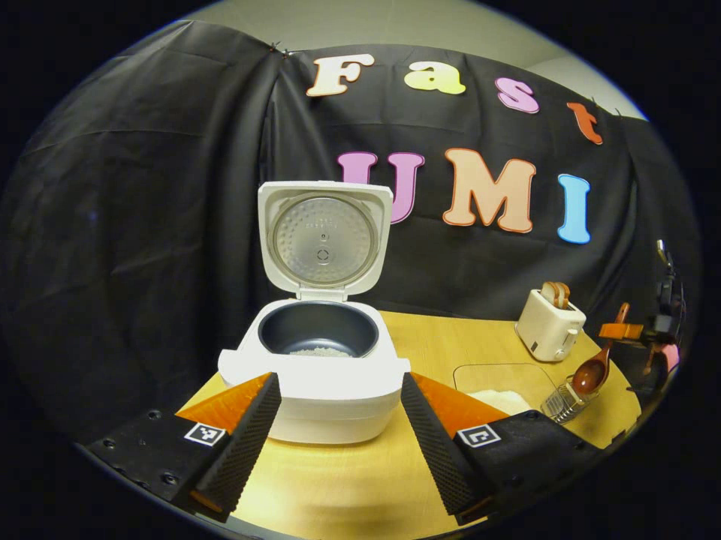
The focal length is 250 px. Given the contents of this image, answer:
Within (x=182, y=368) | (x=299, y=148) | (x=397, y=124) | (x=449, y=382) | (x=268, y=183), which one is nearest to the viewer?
(x=268, y=183)

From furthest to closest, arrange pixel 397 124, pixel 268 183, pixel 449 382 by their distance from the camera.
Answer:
pixel 397 124 → pixel 449 382 → pixel 268 183

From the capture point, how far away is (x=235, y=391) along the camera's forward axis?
0.333 feet

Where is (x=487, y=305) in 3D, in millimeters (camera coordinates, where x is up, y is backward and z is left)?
(-140, -765, -454)

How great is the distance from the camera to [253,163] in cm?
68.1

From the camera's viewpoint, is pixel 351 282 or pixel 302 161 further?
pixel 302 161

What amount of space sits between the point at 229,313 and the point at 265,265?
43.9 centimetres

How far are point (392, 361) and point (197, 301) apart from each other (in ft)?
1.943

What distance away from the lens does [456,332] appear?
0.619 metres

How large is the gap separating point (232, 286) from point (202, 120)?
2.007 ft

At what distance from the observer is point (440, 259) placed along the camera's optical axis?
0.757 m

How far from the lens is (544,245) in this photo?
658 mm

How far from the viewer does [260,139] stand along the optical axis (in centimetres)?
68.2

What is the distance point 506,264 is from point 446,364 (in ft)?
1.515

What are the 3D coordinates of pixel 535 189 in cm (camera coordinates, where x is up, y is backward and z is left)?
(31.0, -60.6, -59.7)

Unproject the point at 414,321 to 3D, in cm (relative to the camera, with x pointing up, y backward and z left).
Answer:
(-16.9, -67.2, -16.0)

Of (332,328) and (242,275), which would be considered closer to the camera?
(332,328)

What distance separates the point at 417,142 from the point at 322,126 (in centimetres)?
34.2

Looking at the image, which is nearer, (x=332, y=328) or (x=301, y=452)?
(x=301, y=452)

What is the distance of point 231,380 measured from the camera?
0.621 ft

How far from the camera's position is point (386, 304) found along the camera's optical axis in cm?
83.7

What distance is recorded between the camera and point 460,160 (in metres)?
0.640

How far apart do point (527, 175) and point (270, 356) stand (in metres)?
0.882
